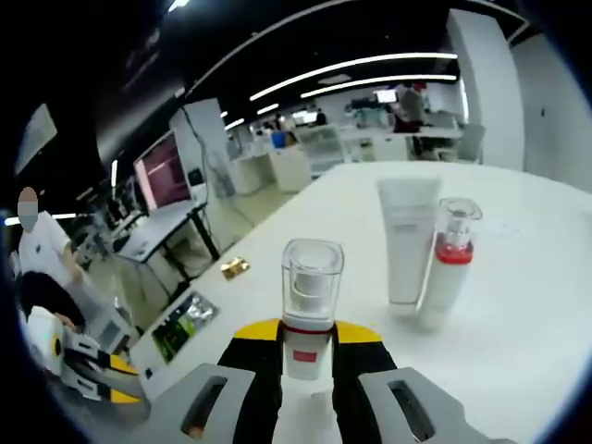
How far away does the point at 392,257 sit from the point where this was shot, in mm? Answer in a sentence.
Relative to the camera, the point at 392,257 sits at a depth of 184 millimetres.
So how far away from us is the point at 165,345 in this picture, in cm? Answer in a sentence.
The point at 165,345 appears at a camera distance of 24.8 centimetres.
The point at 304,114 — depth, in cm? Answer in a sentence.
The point at 304,114 lies at roughly 422.9 centimetres from the camera.
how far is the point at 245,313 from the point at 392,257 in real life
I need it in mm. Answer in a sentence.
The distance of the point at 392,257 from the point at 245,313 is about 254 millimetres.
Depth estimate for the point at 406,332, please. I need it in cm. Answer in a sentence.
Relative to the camera, the point at 406,332 sits at a depth of 20.7 centimetres.
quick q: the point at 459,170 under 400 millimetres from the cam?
No
